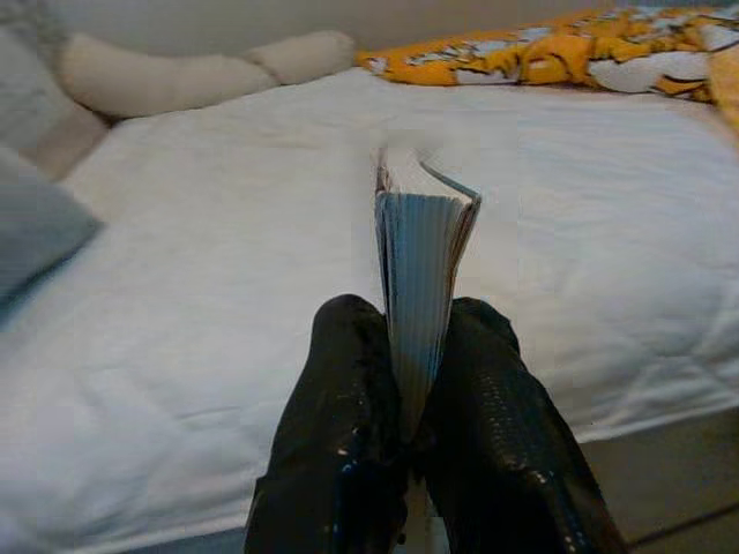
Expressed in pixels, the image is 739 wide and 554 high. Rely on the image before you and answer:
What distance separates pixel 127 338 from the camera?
44.1 cm

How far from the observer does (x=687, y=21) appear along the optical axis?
803mm

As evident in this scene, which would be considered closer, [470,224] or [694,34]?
[470,224]

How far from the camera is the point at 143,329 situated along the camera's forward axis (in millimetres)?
449

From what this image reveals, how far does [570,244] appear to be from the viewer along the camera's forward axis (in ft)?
1.51

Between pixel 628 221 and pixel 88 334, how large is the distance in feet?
1.81

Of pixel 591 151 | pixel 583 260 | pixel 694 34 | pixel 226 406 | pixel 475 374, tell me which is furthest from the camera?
pixel 694 34

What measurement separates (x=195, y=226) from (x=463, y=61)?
0.69 meters

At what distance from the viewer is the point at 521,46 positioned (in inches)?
35.62

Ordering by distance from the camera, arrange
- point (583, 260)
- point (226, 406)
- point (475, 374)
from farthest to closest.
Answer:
point (583, 260) > point (226, 406) > point (475, 374)

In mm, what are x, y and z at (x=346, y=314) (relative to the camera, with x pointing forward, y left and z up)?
(77, 3, -7)

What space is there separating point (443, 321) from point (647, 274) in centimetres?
42.8

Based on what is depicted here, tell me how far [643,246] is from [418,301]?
0.46 meters

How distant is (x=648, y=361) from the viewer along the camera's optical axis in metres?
0.39

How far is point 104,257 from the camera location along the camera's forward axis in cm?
58.9

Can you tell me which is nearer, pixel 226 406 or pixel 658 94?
pixel 226 406

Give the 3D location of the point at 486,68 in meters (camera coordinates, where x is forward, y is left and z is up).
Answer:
(0.946, -0.247, 0.414)

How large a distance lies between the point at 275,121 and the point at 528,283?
73.1cm

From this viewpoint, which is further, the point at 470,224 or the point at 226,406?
the point at 226,406

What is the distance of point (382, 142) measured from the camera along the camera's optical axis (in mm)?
786

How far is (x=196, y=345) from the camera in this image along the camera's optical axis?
16.48 inches

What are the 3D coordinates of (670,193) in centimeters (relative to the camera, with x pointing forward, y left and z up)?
(50.5, -33.2, 8.6)

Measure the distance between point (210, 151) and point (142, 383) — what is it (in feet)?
1.98
